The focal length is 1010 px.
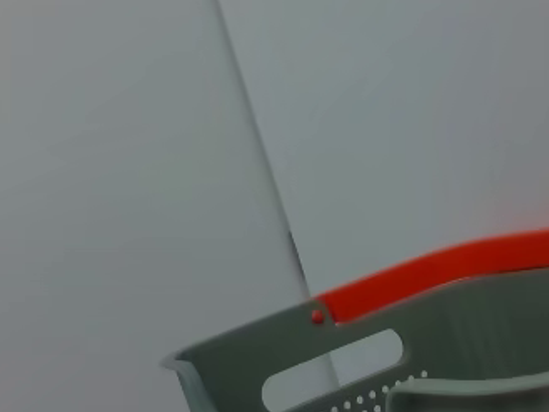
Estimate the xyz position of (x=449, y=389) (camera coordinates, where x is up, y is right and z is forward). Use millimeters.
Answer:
(-62, 59, 347)

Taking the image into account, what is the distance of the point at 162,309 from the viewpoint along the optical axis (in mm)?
931

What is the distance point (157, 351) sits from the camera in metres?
0.925

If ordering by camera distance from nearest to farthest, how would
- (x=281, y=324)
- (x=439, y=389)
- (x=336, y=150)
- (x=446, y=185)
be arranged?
(x=439, y=389) < (x=281, y=324) < (x=446, y=185) < (x=336, y=150)

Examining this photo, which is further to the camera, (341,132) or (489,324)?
(341,132)

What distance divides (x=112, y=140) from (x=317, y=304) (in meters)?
0.323

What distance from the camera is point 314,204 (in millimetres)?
928

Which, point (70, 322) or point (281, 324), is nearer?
point (281, 324)

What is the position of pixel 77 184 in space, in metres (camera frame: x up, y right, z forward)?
(0.020, -0.179, 0.908)

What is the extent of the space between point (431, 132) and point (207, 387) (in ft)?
0.867

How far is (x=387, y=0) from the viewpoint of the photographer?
763mm

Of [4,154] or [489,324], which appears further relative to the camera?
[4,154]

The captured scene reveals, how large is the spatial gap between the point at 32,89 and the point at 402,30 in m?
0.344

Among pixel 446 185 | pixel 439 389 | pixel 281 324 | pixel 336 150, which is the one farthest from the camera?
pixel 336 150

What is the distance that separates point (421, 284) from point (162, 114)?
0.342 metres

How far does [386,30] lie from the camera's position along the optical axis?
2.541 feet

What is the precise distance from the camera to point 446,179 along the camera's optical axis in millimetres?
763

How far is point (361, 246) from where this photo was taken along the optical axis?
883mm

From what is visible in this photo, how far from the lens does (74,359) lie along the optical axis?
0.892 meters

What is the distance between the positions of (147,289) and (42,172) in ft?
0.473

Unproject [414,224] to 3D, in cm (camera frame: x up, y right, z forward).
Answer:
(-1.5, 11.1, 81.0)

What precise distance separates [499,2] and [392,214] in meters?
0.218

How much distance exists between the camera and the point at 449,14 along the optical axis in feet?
2.343
